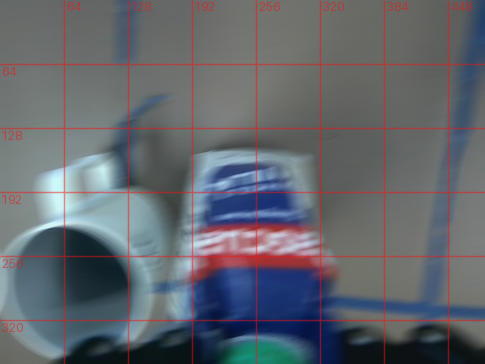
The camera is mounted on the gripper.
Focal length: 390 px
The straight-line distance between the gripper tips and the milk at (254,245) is 3.1 cm.
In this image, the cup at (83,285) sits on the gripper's left.
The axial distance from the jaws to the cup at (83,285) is 11.8 cm.
